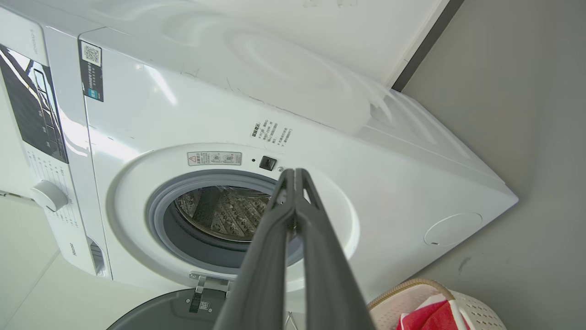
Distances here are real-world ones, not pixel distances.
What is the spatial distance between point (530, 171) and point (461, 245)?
0.206m

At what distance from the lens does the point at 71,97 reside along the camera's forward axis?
0.877 feet

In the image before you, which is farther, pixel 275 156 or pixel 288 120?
pixel 275 156

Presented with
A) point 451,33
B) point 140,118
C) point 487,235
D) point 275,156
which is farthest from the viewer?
point 451,33

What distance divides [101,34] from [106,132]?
12.2 centimetres

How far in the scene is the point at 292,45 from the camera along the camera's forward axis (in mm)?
675

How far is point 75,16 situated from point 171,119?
16.2 cm

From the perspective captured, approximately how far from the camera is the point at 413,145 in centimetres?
38.8

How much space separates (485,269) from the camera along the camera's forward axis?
0.440 m

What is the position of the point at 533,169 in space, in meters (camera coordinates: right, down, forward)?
(0.466, 0.013, 0.413)

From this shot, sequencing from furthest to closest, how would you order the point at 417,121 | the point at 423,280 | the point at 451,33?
the point at 451,33 > the point at 417,121 > the point at 423,280

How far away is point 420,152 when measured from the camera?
1.216 ft

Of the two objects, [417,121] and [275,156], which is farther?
[417,121]

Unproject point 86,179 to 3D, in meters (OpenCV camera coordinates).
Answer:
(-0.328, 0.027, 0.349)

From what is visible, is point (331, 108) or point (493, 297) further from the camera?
point (493, 297)

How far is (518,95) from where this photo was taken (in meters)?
0.474

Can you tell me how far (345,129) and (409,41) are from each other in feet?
2.277

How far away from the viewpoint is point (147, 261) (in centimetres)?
51.9

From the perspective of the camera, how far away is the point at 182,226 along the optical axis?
539 millimetres

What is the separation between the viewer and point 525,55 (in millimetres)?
478

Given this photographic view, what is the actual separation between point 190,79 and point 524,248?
24.10 inches

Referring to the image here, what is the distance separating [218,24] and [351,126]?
0.398m

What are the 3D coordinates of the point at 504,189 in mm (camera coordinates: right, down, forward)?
(400, 51, 409)
